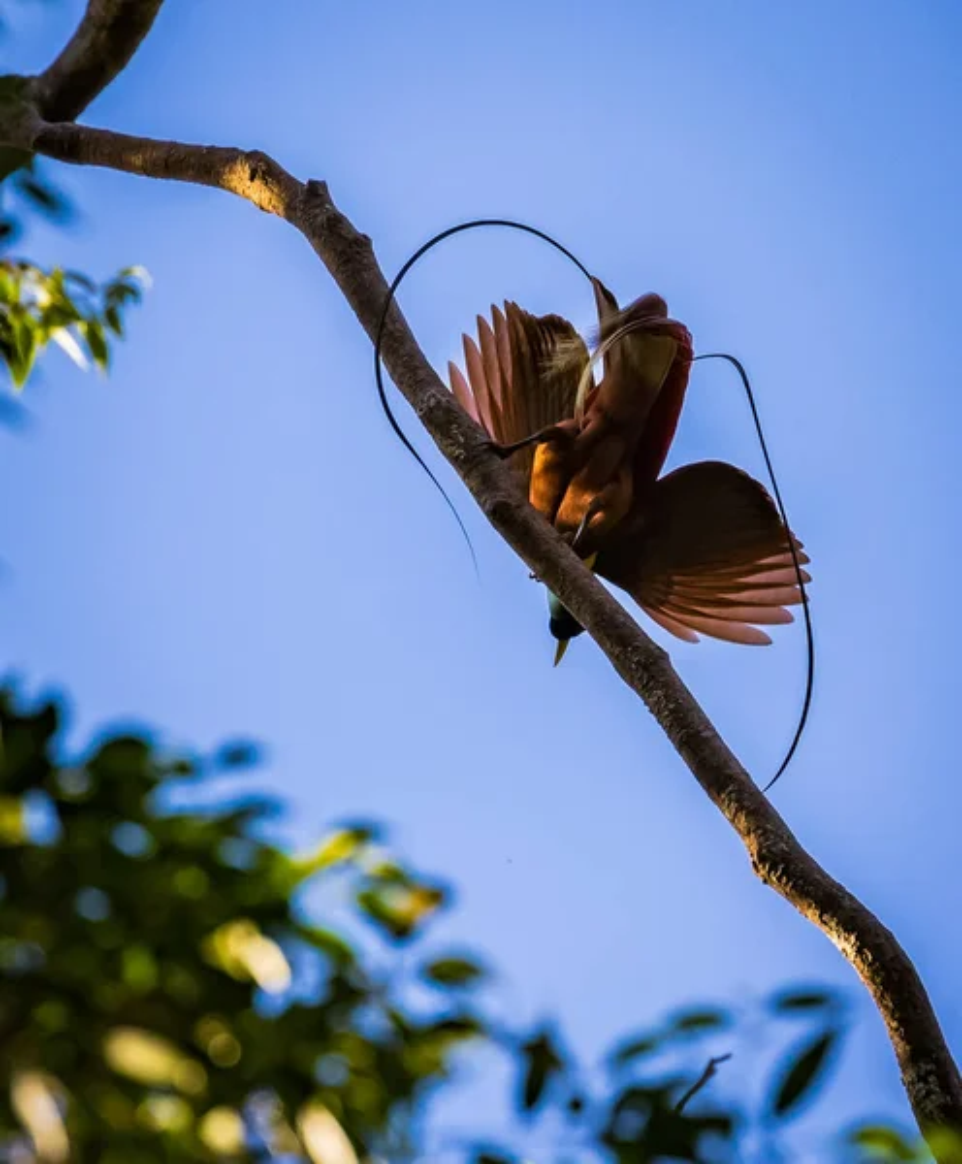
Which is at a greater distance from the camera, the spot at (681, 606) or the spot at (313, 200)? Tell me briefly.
The spot at (681, 606), by depth.

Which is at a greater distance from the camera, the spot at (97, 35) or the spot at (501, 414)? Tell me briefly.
The spot at (501, 414), by depth.

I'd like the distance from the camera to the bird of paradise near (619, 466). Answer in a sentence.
It's roughly 1.70 metres from the lens.

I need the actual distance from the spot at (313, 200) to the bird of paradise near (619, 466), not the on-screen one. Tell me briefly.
0.39 metres

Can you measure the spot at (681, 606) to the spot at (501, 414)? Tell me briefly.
Best guess: 0.21 metres.

